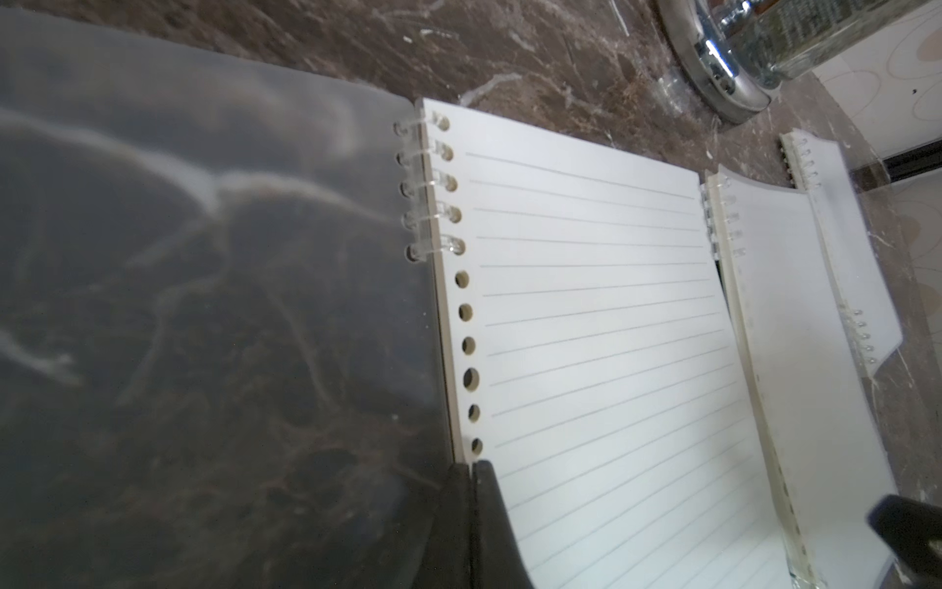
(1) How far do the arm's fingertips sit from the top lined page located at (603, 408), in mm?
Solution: Approximately 62 mm.
